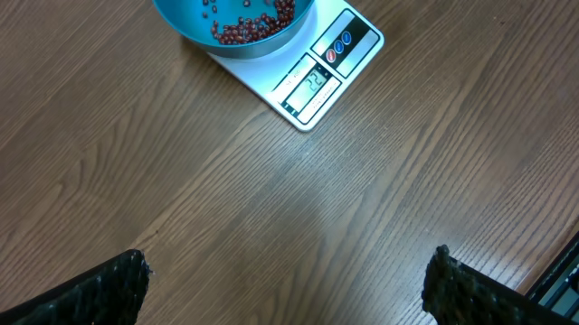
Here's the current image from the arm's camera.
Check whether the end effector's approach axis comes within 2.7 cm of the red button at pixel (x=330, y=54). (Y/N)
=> N
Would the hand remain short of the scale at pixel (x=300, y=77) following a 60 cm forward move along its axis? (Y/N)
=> N
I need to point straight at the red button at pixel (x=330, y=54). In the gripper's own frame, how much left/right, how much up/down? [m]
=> 0.046 to the right, 0.035 up
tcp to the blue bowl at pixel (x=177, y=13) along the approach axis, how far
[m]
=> 0.264
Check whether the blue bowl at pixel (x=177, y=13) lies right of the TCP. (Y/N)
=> N
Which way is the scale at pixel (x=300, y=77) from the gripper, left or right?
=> right
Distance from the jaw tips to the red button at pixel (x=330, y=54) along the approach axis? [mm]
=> 294
